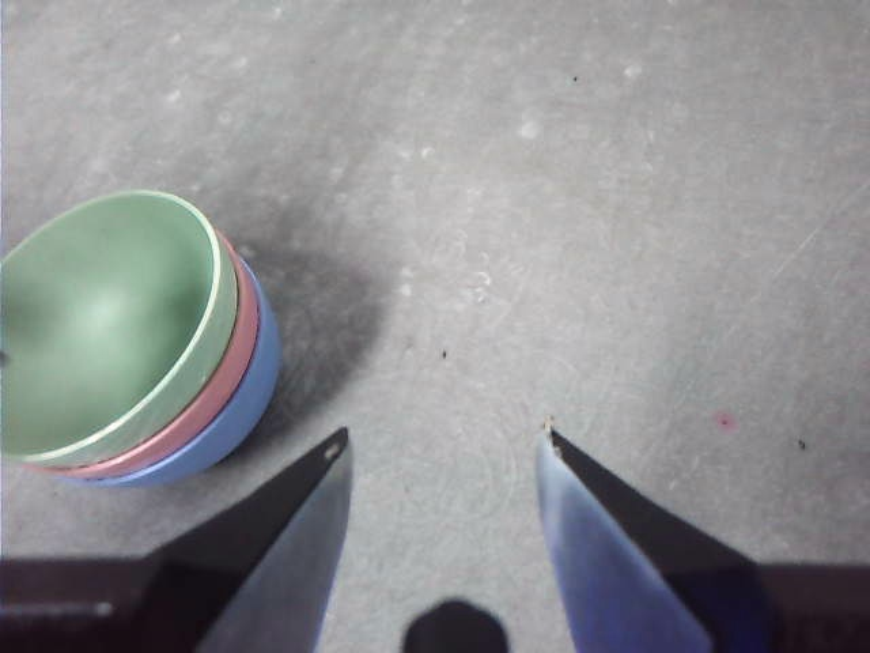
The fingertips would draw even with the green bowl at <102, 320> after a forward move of 9.3 in.
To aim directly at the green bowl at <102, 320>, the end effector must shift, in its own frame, down.
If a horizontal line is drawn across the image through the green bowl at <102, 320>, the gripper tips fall below it.
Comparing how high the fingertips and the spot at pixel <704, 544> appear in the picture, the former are higher.
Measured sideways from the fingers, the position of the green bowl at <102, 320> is 8.2 in to the left.
